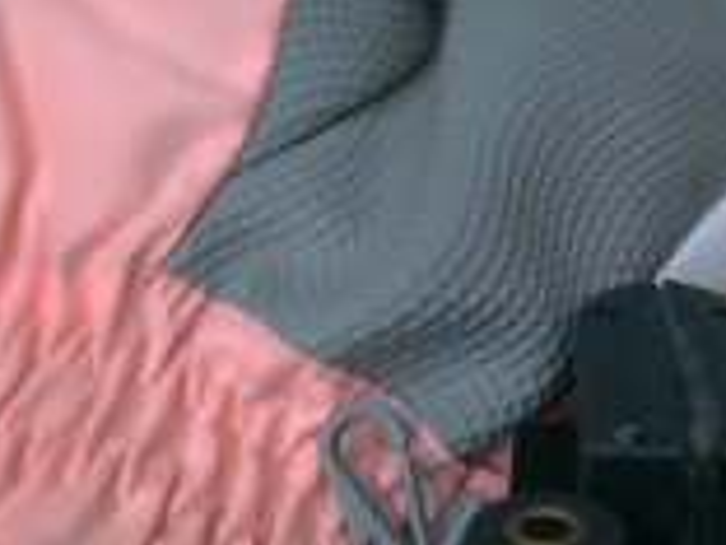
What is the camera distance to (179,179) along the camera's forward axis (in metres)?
0.098

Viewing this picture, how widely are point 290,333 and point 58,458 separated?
30 millimetres

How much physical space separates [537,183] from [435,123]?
0.011 meters

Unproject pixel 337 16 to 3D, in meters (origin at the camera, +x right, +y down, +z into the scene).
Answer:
(-0.002, -0.026, 0.105)

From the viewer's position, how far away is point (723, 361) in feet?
0.269

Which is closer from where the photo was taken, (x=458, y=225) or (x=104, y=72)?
(x=458, y=225)

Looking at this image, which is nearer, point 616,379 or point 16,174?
point 616,379

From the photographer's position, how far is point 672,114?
9.4 centimetres

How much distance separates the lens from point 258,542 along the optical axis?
0.331ft

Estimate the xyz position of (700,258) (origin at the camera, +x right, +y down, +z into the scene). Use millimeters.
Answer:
(34, -1, 98)

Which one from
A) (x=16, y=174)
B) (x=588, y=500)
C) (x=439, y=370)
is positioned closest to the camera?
(x=588, y=500)

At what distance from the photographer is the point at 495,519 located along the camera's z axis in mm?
70

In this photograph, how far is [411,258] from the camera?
0.091 m

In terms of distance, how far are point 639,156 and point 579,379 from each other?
0.024m

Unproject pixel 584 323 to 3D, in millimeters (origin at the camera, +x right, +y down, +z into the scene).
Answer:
(20, 5, 89)

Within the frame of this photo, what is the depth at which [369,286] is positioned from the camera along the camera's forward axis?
3.65 inches

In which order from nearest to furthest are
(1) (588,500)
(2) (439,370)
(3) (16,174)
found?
(1) (588,500) < (2) (439,370) < (3) (16,174)

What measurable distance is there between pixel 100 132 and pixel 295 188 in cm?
3.3

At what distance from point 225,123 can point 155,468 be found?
0.114 feet

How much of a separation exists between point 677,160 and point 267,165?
1.53 inches

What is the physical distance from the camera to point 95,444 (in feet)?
0.351

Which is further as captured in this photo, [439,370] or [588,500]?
[439,370]

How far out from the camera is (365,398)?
0.096m
